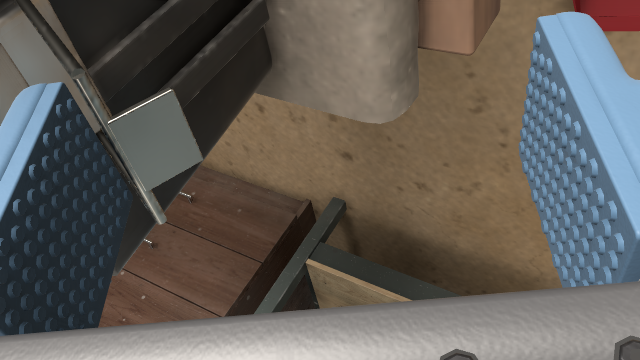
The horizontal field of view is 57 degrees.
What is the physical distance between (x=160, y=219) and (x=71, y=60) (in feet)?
0.162

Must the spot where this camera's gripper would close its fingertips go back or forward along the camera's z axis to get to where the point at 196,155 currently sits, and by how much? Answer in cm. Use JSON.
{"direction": "forward", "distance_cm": 2.0}

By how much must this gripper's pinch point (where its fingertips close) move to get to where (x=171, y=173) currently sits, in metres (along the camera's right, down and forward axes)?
(-0.035, 0.012, 0.019)

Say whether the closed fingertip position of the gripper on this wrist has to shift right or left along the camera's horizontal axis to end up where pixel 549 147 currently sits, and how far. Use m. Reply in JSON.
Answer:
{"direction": "right", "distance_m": 0.046}

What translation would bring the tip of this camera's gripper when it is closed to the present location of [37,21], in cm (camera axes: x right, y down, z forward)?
(-6.3, -2.3, 0.7)

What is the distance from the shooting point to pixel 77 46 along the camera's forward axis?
176mm

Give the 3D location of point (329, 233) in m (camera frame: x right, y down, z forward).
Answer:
(0.029, 0.161, 1.767)

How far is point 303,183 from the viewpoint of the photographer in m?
1.857

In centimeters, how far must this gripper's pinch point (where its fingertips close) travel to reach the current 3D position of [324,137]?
149.8

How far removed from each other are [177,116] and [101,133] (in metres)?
0.057

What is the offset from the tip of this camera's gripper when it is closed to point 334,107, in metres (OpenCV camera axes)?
(0.010, -0.021, 0.152)

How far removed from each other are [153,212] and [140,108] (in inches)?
1.28

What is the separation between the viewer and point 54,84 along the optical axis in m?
0.121

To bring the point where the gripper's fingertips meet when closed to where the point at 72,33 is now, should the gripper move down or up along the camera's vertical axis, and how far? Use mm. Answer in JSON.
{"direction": "up", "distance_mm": 30}

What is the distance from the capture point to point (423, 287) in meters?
1.571

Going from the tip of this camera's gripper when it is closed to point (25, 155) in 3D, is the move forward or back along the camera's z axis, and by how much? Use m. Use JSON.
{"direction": "back", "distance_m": 0.023}

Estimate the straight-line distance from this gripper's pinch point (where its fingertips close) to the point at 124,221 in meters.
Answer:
0.052

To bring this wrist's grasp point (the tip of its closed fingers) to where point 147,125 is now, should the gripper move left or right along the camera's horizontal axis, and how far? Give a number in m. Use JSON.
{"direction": "left", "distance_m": 0.037}

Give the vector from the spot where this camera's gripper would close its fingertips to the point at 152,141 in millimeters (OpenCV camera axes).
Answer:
(-37, 4, 10)

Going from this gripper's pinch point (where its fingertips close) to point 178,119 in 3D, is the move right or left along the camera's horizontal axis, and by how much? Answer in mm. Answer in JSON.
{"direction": "left", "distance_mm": 31}
